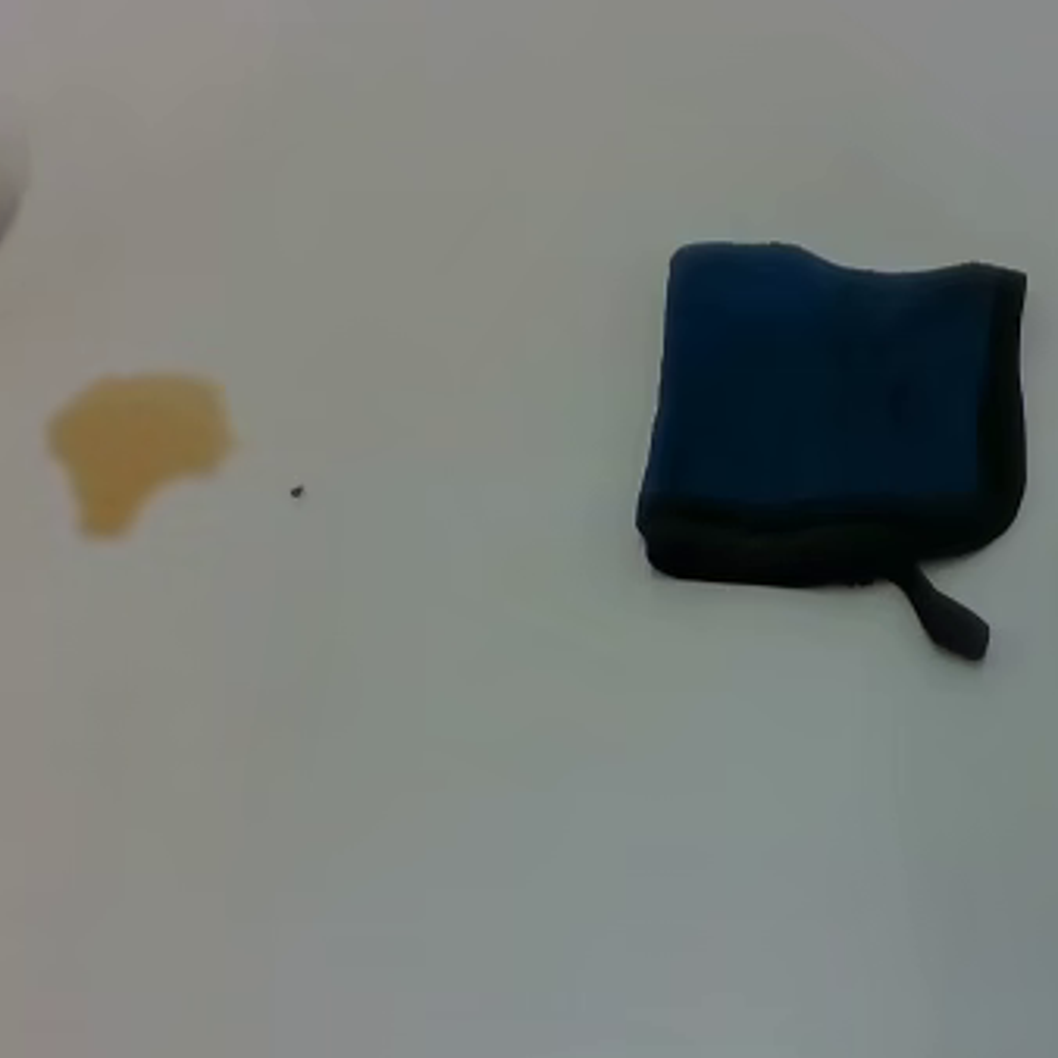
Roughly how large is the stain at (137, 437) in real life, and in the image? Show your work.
True size ≈ 5.2 cm
Endpoints: (73, 484), (213, 384)
Size in pixels = √((213 - 73)² + (484 - 384)²) = 172 px
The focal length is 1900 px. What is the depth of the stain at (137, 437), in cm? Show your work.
Depth = focal length · true size / size in pixels = 1900 · 5.2 / 172 = 57.4 cm
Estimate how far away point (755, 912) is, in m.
0.50
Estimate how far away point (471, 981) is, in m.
0.50
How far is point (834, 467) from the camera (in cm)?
55.7
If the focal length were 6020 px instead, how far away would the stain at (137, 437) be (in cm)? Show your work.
Depth = focal length · true size / size in pixels = 6020 · 5.2 / 172 = 182.0 cm
